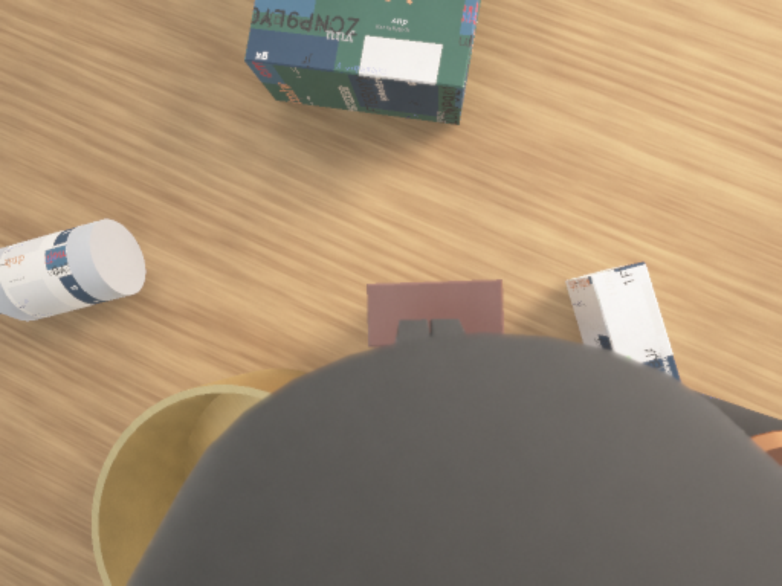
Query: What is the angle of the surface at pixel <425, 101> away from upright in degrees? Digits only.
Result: 0
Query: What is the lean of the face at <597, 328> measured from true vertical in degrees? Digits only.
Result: 0
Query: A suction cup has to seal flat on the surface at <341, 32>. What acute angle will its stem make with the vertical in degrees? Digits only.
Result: 0
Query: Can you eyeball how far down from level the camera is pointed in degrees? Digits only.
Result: 84
